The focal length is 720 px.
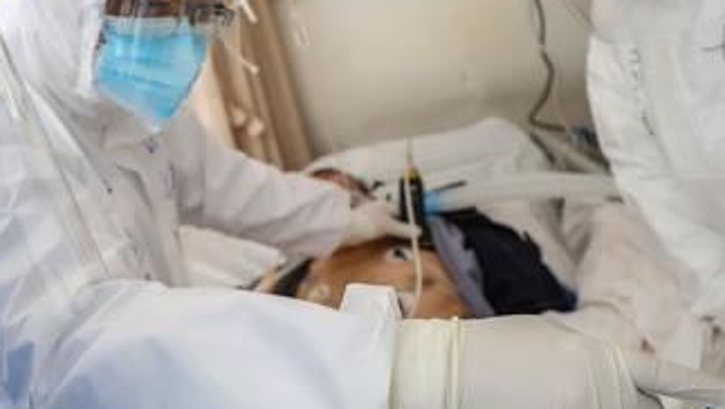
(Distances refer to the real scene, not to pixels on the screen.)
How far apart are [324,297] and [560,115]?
3.83 feet

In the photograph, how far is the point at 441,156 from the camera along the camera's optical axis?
211 centimetres

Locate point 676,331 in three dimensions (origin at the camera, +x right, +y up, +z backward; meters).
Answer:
(0.54, -0.22, -1.40)

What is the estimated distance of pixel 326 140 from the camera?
2344mm

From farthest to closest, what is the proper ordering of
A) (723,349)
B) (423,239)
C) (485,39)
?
(485,39) → (423,239) → (723,349)

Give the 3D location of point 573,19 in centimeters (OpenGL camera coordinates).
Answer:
(60, 54, -222)

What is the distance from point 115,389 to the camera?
761 mm

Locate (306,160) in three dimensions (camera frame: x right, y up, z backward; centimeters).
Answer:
(-18, 14, -226)

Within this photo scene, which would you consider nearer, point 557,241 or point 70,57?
point 70,57

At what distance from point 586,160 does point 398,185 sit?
0.50m

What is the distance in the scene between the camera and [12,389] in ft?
2.72

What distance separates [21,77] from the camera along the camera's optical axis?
1.07m

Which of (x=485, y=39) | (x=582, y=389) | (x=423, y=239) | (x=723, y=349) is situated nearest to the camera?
(x=582, y=389)

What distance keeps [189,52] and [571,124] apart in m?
1.51

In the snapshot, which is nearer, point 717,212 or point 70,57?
point 70,57

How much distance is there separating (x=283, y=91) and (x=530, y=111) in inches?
30.6

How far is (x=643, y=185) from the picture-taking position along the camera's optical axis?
1.57m

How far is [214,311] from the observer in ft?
2.58

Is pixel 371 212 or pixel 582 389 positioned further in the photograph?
pixel 371 212

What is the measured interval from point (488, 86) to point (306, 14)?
606 millimetres

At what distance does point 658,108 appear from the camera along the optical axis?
1455mm

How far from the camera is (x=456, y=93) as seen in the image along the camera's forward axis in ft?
7.62

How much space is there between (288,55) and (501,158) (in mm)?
695
